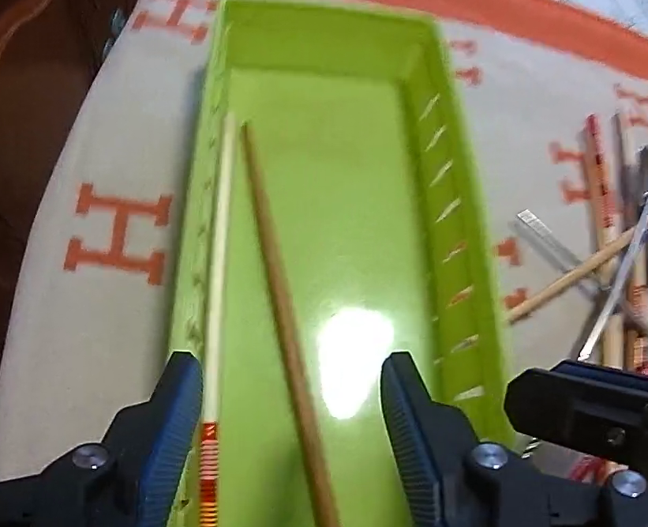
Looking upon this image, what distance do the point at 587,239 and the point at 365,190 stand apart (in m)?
0.136

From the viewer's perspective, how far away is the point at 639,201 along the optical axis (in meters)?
0.257

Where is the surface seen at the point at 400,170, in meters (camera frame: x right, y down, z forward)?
(0.039, -0.047, 0.243)

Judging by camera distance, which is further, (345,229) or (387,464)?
(345,229)

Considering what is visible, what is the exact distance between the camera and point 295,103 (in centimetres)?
25.0

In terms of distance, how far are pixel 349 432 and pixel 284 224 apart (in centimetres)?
9.6

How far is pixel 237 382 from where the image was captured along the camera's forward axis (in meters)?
0.189

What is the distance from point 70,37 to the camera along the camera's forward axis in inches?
15.76

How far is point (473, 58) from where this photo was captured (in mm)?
295

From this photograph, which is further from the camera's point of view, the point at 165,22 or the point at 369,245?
the point at 165,22

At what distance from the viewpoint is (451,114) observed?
21.5 centimetres

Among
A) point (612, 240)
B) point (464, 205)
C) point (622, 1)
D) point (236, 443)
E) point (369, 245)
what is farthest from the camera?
point (622, 1)

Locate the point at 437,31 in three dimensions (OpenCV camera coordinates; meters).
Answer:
(0.061, -0.120, 0.230)

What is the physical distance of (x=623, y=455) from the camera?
0.096 metres

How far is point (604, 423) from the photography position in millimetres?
102

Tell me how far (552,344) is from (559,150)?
0.127m

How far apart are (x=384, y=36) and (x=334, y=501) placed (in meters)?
0.228

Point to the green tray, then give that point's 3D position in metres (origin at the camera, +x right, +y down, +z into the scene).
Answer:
(452, 176), at (0.059, -0.039, 0.212)
